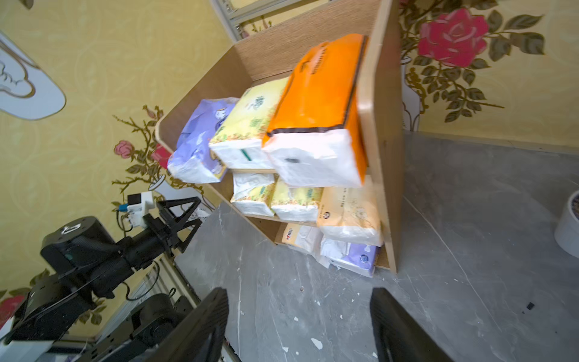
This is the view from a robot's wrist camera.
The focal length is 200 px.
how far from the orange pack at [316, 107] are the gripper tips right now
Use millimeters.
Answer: It measures 132 millimeters.
